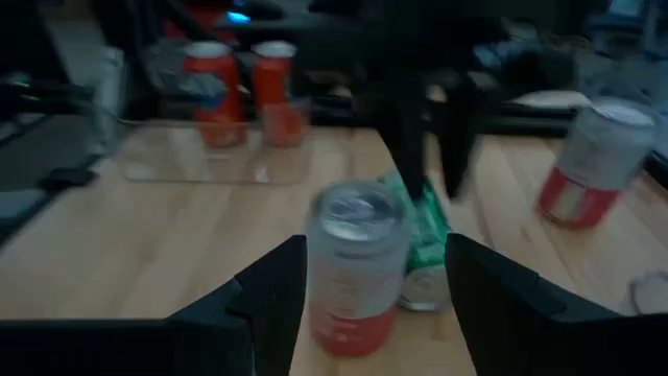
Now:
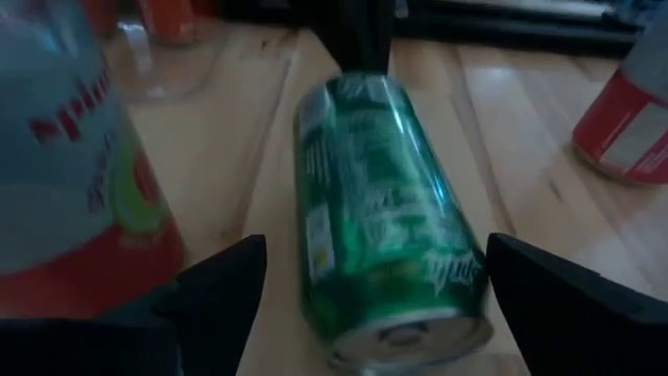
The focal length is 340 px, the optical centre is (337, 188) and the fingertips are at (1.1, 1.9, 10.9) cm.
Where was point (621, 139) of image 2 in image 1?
[559, 202]
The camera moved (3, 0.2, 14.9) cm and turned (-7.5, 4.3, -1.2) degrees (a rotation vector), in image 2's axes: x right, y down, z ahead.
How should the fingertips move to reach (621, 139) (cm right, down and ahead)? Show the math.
Same point in image 1: (559, 202)
Lens distortion: small
Without the rotation = (559, 202) rotated by (7.5, -4.3, 1.2) degrees = (525, 162)
Disparity in x = 525 - 621 = -96 px
Pixels from centre = 525 - 337 = 188 px
Depth = (focal length * move right - pixels from centre * move ahead) / disparity = (340 * 3 - 188 * 14.9) / (-96) = (1020 - 2801.2) / (-96) = -1781.2 / (-96) = 18.6 cm
Right of the camera: about 15.7 cm
Down from the camera: about -2.7 cm
From the fingertips = (right, down, depth) - fingertips = (15.7, -2.7, 18.6) - (1.1, 1.9, 10.9) = (14.6, -4.6, 7.7) cm
Would the fingertips close on that exact spot? no
